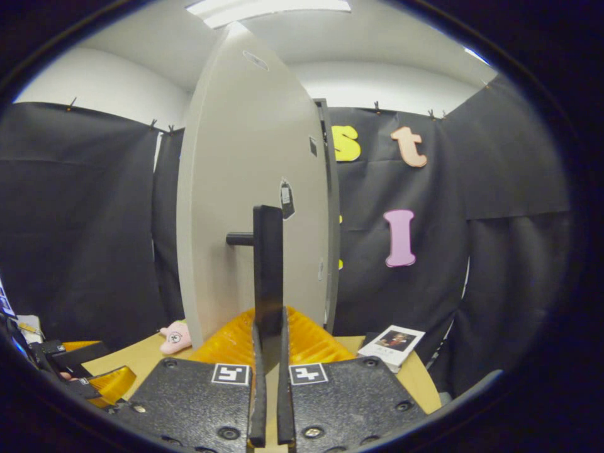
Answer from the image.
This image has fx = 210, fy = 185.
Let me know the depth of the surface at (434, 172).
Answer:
39.5 cm.
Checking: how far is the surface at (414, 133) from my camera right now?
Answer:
41.0 cm.
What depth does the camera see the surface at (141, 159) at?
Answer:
49.5 cm.
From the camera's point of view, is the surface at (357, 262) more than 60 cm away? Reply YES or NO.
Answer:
NO.
